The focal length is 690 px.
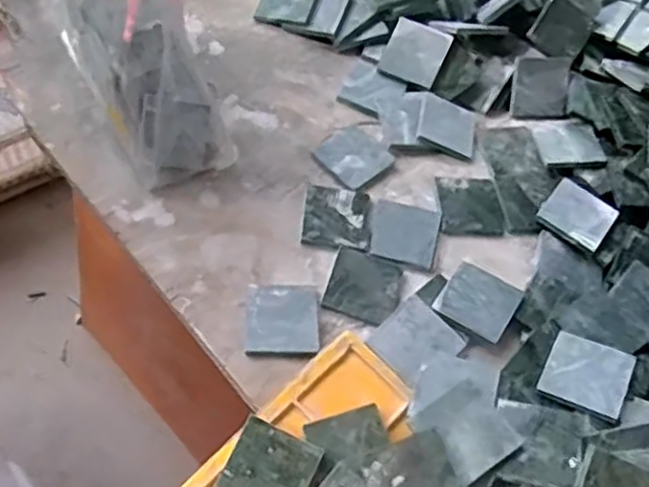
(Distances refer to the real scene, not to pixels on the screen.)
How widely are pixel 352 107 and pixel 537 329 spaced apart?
226 millimetres

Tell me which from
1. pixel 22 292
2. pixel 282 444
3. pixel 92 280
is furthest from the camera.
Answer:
pixel 22 292

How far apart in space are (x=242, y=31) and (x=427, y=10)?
16.2 cm

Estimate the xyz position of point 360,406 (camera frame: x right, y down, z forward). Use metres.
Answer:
(0.022, 0.101, 0.425)

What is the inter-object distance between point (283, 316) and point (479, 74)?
0.272 metres

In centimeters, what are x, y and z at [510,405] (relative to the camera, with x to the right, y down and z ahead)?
(11.3, 9.9, 42.3)

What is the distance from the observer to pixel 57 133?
1.651 ft

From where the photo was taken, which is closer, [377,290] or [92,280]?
[377,290]

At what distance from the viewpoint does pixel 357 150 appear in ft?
1.752

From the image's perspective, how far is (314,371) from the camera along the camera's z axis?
437 mm

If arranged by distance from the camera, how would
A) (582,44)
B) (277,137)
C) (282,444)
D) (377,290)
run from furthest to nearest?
(582,44)
(277,137)
(377,290)
(282,444)

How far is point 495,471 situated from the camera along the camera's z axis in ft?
1.290

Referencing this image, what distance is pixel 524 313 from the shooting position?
1.574ft

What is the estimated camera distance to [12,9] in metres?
0.550

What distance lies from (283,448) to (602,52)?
0.431 m

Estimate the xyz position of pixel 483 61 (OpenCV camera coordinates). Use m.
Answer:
(0.132, -0.151, 0.578)

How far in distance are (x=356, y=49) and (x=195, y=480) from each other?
0.373 meters

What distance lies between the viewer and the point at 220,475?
1.327ft

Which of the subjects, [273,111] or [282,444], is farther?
[273,111]

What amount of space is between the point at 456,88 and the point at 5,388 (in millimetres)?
675

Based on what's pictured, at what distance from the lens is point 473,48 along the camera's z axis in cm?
58.6

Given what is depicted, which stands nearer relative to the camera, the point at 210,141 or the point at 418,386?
the point at 418,386

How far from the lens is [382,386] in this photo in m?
0.438
